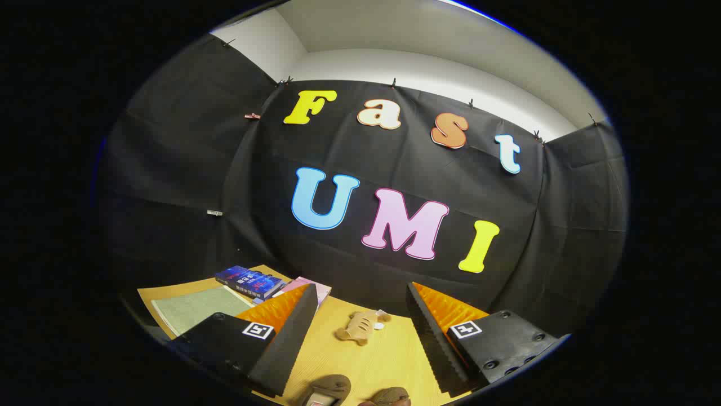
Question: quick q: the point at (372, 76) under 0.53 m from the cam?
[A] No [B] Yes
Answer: A

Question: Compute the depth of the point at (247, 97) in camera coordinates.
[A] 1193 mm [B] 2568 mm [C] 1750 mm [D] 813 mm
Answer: D

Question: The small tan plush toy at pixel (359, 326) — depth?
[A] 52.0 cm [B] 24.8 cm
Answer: A

